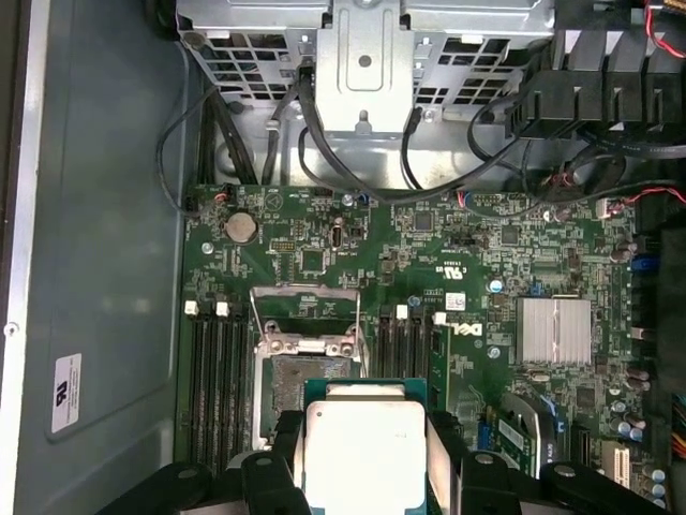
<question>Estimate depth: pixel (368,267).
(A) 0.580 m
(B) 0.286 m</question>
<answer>B</answer>
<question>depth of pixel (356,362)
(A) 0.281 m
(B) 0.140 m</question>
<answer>A</answer>
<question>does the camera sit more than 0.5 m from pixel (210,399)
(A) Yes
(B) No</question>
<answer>B</answer>
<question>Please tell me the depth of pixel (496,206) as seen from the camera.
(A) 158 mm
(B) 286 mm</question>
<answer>B</answer>
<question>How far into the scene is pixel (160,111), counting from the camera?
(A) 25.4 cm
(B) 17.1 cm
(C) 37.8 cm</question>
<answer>A</answer>
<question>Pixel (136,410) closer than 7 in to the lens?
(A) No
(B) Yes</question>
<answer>A</answer>
